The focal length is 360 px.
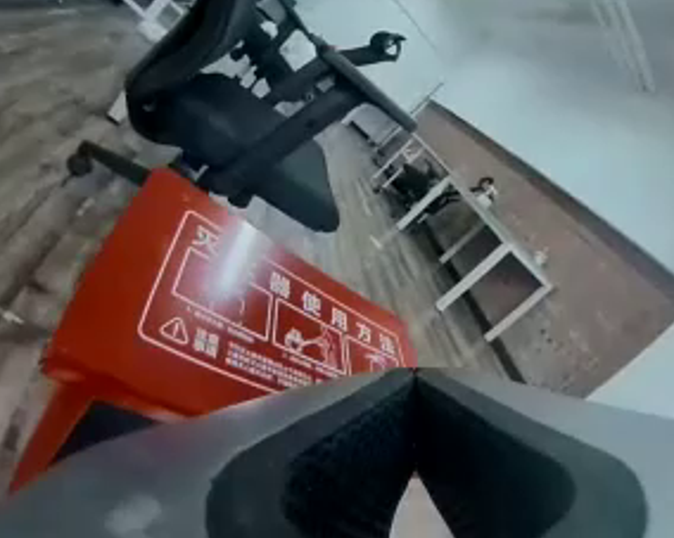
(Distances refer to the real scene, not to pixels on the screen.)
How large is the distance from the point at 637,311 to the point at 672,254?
1.573 ft

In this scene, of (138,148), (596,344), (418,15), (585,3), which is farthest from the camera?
(418,15)

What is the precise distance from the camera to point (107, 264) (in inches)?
8.75

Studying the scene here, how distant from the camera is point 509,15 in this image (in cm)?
393.6

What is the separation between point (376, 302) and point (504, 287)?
1.665 meters

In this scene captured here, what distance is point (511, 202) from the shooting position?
3333 mm

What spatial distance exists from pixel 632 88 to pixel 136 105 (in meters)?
4.038

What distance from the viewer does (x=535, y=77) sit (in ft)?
12.026

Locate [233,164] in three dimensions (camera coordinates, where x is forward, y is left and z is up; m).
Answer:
(0.687, 0.207, 0.198)

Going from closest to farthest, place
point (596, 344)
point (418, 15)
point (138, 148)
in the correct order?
point (138, 148) < point (596, 344) < point (418, 15)

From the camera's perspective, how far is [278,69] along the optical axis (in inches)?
65.48

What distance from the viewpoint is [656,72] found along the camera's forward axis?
232.3 centimetres

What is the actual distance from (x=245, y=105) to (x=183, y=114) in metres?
0.289

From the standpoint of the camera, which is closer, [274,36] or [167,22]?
[274,36]

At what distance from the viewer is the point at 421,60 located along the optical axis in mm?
5157

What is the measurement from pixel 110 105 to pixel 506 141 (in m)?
3.782

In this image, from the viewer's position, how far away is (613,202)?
2.339m

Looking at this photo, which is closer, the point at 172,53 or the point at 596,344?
the point at 172,53

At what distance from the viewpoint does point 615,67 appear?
2730 millimetres

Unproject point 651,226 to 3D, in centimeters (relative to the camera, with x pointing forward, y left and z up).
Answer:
(203.3, -229.8, 22.0)

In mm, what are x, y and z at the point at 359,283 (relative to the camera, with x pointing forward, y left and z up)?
(1916, -117, -77)

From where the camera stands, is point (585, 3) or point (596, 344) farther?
point (585, 3)

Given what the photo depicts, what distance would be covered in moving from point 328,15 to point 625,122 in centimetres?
457.7
